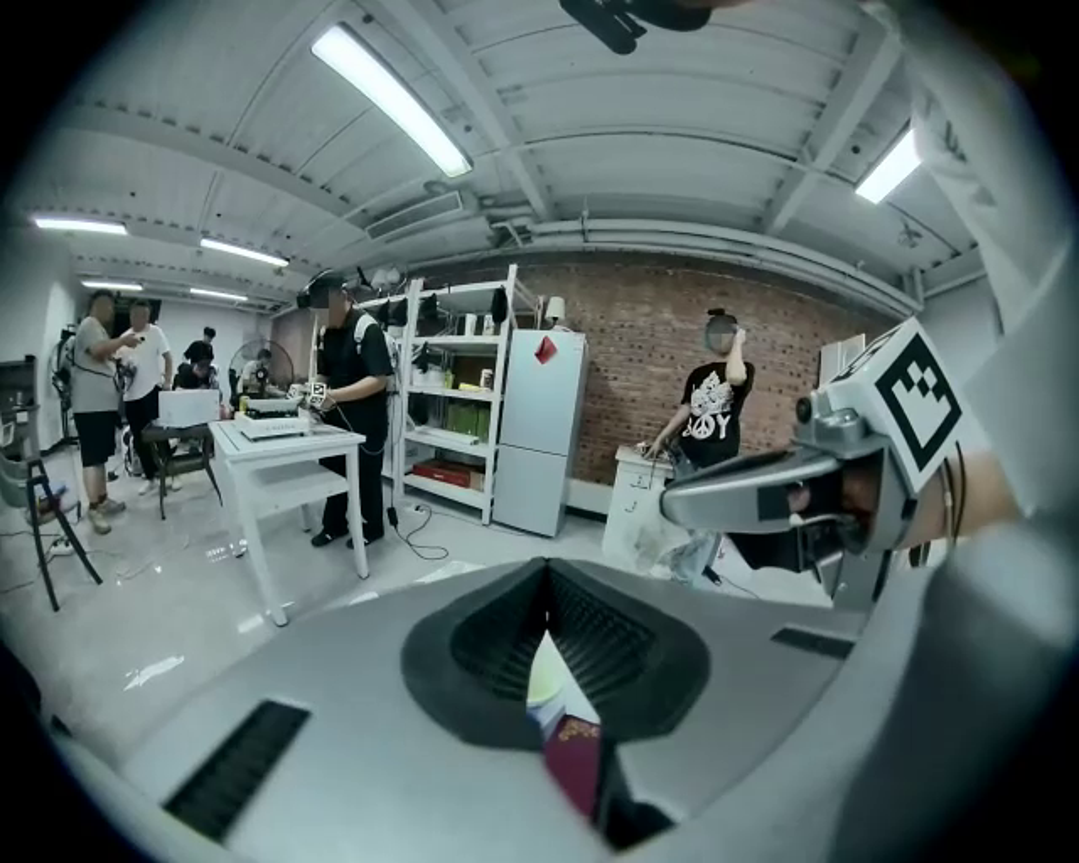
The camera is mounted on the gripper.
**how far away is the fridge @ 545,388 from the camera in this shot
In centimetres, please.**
172.6 centimetres

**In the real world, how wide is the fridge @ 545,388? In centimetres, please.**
54.8 centimetres

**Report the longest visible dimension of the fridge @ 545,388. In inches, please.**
58.1 inches

